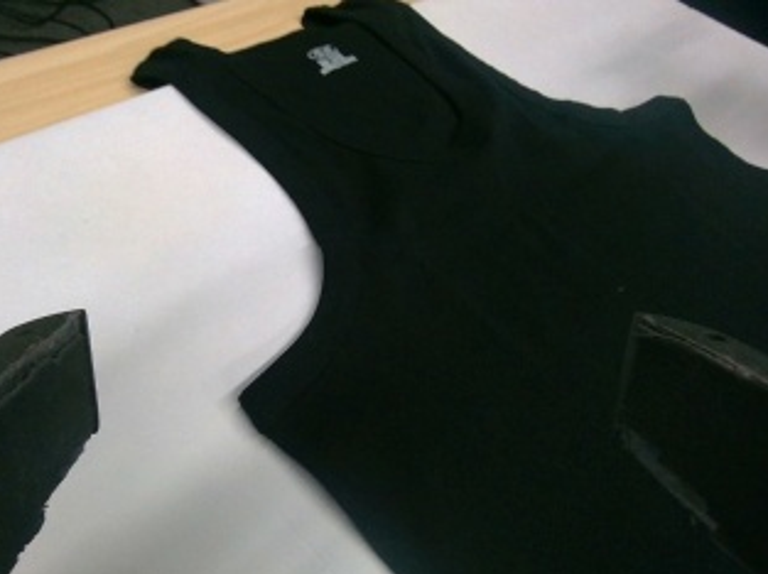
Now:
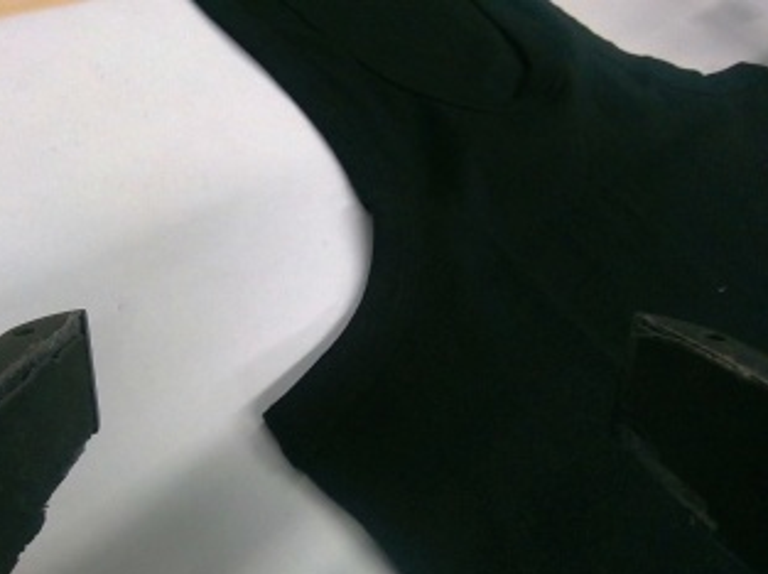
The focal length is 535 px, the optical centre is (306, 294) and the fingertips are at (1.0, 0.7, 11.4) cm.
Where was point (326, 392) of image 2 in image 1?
[285, 380]
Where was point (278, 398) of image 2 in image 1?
[249, 384]
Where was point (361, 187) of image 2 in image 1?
[316, 230]
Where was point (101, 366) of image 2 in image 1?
[103, 372]
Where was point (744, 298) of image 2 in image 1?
[642, 294]
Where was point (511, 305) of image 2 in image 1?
[434, 311]
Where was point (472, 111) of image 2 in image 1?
[408, 162]
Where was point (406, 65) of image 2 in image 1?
[356, 130]
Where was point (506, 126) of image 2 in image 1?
[436, 171]
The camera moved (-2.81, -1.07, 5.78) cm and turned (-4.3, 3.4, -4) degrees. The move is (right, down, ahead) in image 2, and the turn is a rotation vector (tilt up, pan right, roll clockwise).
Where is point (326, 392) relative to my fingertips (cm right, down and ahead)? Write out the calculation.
Match in image 1: (285, 380)
Lens distortion: small
With the camera's turn undone = (285, 380) rotated by (4.3, -3.4, 4) degrees = (249, 337)
Parallax in x = 249 - 326 = -77 px
Pixels from centre = 249 - 306 = -57 px
Depth = (focal length * move right - pixels from centre * move ahead) / parallax = (535 * (-2.81) - (-57) * 5.78) / (-77) = (-1503.35 - (-329.46)) / (-77) = -1173.89 / (-77) = 15.2 cm
Right of the camera = (x - centre x) * depth / focal length = (326 - 306) * 15.2 / 535 = 0.6 cm
Down from the camera = (y - centre y) * depth / focal length = (392 - 294) * 15.2 / 535 = 2.8 cm
Offset = (right, down, depth) - fingertips = (0.6, 2.8, 15.2) - (1.0, 0.7, 11.4) = (-0.4, 2.1, 3.8) cm
Between the fingers? no
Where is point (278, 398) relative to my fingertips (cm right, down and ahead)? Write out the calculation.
Match in image 1: (249, 384)
Lens distortion: small
With the camera's turn undone = (249, 384) rotated by (4.3, -3.4, 4) degrees = (213, 338)
Parallax in x = 213 - 278 = -65 px
Pixels from centre = 213 - 306 = -93 px
Depth = (focal length * move right - pixels from centre * move ahead) / parallax = (535 * (-2.81) - (-93) * 5.78) / (-65) = (-1503.35 - (-537.54)) / (-65) = -965.81 / (-65) = 14.9 cm
Right of the camera = (x - centre x) * depth / focal length = (278 - 306) * 14.9 / 535 = -0.8 cm
Down from the camera = (y - centre y) * depth / focal length = (398 - 294) * 14.9 / 535 = 2.9 cm
Offset = (right, down, depth) - fingertips = (-0.8, 2.9, 14.9) - (1.0, 0.7, 11.4) = (-1.8, 2.2, 3.5) cm
Between the fingers? no
